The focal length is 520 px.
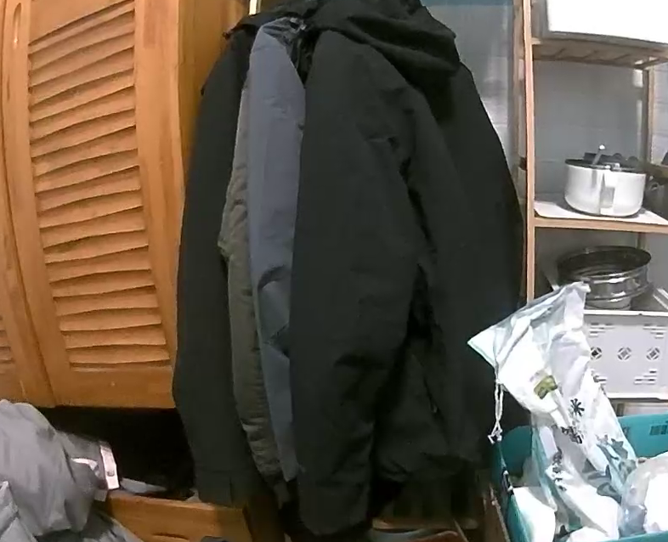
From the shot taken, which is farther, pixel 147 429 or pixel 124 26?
pixel 147 429

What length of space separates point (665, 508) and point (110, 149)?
0.973 meters

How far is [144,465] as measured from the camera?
1.047 m

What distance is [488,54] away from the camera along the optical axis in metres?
1.037

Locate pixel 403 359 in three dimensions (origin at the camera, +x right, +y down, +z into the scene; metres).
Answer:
(0.098, 0.126, 0.730)

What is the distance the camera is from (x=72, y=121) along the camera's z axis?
0.756 m

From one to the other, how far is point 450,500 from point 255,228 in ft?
2.152

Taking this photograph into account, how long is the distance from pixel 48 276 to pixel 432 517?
0.852m

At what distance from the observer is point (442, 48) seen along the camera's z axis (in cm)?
74.5

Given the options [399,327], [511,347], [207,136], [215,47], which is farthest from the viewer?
[215,47]

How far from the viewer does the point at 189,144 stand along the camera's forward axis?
73.9 cm

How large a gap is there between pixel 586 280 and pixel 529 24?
1.583 feet

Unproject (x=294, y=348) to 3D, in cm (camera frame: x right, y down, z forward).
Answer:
(-5.0, 9.4, 64.4)

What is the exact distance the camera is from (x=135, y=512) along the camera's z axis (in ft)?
3.091

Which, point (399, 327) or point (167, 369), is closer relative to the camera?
point (399, 327)

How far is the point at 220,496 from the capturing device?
737 mm

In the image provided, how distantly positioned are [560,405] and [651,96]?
760 millimetres

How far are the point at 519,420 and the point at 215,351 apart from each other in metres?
0.501

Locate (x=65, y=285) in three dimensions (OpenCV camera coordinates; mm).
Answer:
(-477, 0, 836)

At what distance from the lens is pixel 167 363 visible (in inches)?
32.42

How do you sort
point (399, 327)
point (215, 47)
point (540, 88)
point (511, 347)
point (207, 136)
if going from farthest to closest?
point (540, 88) → point (215, 47) → point (207, 136) → point (399, 327) → point (511, 347)

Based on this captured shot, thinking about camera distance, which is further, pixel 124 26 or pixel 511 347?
pixel 124 26

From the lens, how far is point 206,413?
2.383 feet
